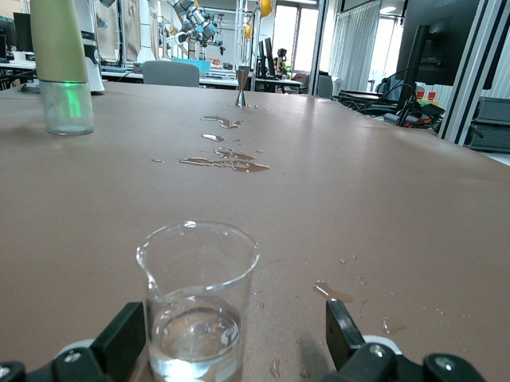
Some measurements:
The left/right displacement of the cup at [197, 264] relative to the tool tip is 1.7 cm left.
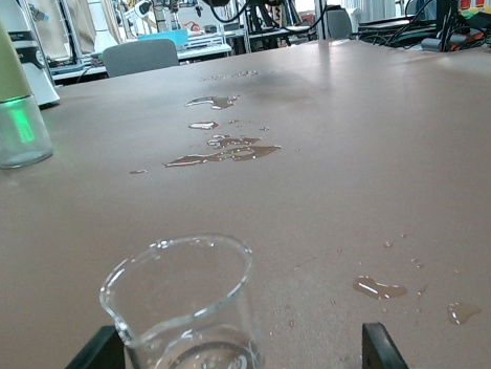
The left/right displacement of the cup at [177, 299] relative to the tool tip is 2.5 cm left.
